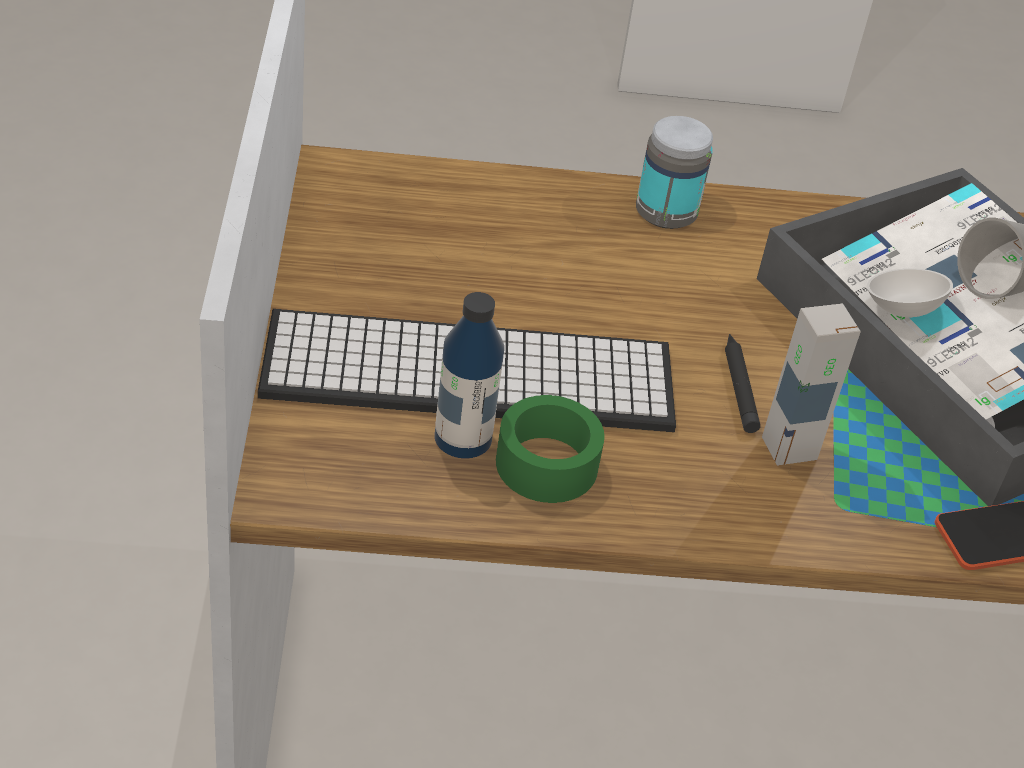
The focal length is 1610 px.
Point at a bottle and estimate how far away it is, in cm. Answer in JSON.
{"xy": [470, 380], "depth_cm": 155.4}
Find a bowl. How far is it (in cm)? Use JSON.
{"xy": [909, 291], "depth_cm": 181.0}
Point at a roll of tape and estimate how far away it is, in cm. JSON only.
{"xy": [543, 471], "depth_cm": 156.7}
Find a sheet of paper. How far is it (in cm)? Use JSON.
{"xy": [965, 321], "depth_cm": 177.2}
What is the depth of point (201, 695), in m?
2.38
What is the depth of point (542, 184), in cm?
198.0
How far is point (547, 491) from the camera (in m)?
1.58
